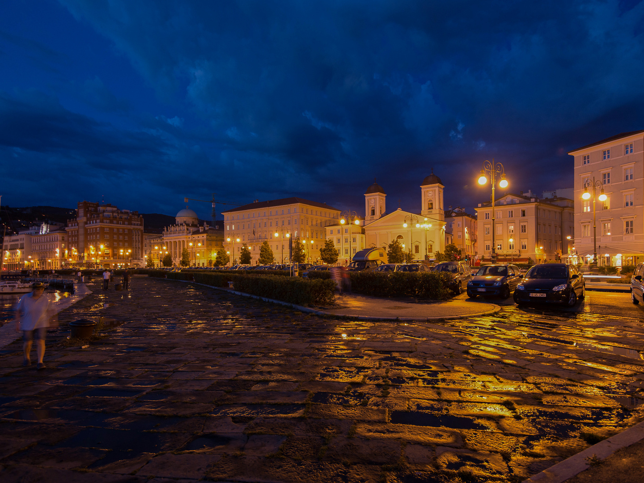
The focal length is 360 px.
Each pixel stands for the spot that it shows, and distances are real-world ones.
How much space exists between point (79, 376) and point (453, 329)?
8.22 metres

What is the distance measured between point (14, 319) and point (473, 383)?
18.4 metres

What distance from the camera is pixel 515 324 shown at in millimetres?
10087

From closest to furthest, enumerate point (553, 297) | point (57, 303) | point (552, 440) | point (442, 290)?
point (552, 440)
point (553, 297)
point (442, 290)
point (57, 303)

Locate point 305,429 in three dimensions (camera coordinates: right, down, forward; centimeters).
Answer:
(-17, 199, 386)

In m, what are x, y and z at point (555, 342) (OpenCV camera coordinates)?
(5.10, 2.22, 7.77)

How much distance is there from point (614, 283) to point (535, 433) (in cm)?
2653

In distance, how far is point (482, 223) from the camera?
253ft

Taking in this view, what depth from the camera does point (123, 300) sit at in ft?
69.8

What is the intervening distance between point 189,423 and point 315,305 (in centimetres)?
1004

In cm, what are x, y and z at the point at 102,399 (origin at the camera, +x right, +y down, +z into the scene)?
(-296, 214, 502)

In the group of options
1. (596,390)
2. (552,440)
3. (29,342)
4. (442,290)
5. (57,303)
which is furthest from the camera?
(57,303)

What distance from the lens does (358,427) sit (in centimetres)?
387

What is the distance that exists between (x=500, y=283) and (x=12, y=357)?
54.7ft

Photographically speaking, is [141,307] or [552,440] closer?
[552,440]

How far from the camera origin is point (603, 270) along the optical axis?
108 feet

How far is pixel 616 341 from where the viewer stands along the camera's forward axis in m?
7.77

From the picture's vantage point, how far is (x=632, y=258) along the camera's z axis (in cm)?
4493

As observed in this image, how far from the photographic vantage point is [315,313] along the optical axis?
12.5 metres

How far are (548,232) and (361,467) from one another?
8501cm

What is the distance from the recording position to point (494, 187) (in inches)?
852

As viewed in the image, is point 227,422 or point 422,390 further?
point 422,390

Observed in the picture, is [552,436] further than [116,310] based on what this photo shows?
No
